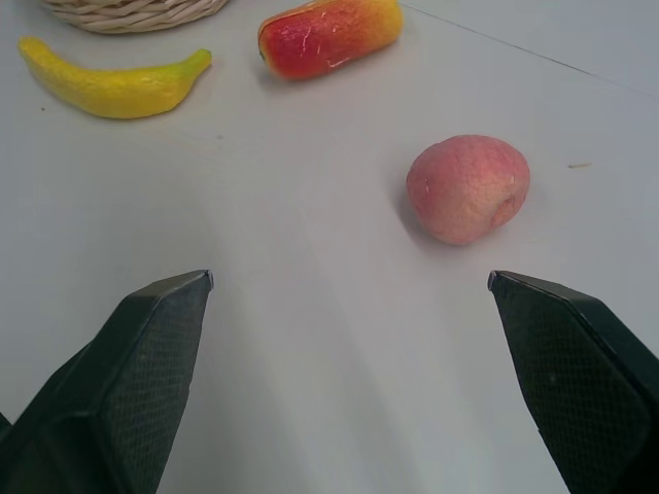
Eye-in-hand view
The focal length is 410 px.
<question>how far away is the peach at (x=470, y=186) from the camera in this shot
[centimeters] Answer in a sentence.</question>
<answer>Seen from the camera, the peach at (x=470, y=186) lies at a depth of 20 cm.</answer>
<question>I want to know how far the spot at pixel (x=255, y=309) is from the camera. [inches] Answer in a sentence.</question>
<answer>Measured from the camera, the spot at pixel (x=255, y=309) is 9 in away.</answer>
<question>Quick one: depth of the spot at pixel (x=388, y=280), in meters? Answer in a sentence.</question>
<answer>The distance between the lens and the spot at pixel (x=388, y=280) is 0.23 m.</answer>
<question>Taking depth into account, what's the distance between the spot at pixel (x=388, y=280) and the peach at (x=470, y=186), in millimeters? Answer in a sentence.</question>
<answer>From the spot at pixel (x=388, y=280) to the peach at (x=470, y=186) it is 66 mm.</answer>
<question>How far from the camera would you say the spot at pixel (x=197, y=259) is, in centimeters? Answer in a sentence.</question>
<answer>Along the camera's viewing axis, the spot at pixel (x=197, y=259) is 24 cm out.</answer>
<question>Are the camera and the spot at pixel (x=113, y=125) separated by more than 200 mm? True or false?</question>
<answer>True.</answer>
